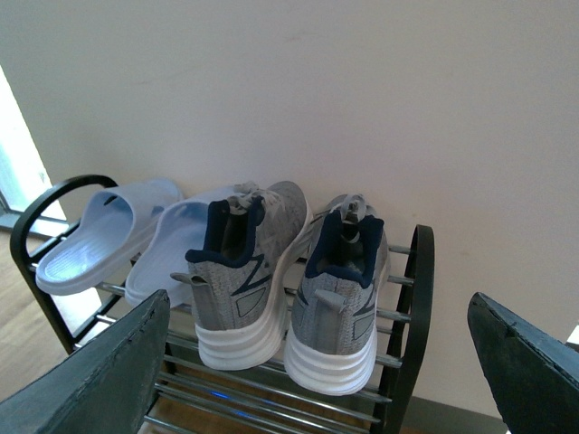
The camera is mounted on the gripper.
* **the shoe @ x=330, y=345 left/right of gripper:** Right.
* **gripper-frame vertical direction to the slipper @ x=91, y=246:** Down.
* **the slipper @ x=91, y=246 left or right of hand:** Left.
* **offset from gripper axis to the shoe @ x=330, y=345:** Right: 2 centimeters / down: 16 centimeters.
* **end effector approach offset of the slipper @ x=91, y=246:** 30 centimeters.
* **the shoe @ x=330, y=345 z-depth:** 28 centimeters.
